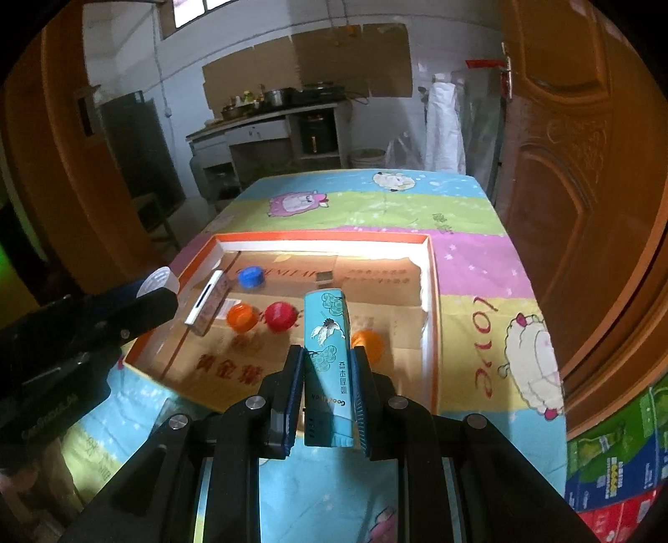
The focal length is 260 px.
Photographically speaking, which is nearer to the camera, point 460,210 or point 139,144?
point 460,210

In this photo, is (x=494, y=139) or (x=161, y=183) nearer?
(x=494, y=139)

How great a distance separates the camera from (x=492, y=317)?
22.4 centimetres

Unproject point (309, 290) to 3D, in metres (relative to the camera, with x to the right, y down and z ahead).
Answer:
(-0.021, 0.004, 0.280)

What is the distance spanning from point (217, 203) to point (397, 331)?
225.1cm

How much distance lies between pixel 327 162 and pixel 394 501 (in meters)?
1.825

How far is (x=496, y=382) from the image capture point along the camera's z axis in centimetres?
17.6

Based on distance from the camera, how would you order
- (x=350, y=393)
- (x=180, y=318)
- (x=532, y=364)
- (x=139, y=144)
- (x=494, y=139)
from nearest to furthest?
(x=350, y=393) → (x=532, y=364) → (x=180, y=318) → (x=494, y=139) → (x=139, y=144)

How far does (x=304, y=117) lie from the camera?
146.7 centimetres

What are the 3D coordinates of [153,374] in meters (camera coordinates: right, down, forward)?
(-0.196, 0.098, 0.225)

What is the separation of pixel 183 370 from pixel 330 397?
19.9 centimetres

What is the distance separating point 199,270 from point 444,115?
1345 millimetres

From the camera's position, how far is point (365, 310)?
9.79 inches

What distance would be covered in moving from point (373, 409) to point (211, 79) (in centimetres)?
267.7

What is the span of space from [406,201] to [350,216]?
108 millimetres

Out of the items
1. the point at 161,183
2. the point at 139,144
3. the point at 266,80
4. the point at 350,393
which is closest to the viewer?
the point at 350,393

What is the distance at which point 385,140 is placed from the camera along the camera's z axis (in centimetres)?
179.0

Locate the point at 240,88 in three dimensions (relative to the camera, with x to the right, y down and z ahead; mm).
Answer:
(-774, -1715, 1650)

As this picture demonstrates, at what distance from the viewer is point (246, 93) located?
1.645 metres

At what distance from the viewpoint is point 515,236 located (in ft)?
2.512

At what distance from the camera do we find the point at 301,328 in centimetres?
24.4

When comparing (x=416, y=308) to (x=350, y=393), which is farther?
(x=416, y=308)

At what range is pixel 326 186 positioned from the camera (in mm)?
502
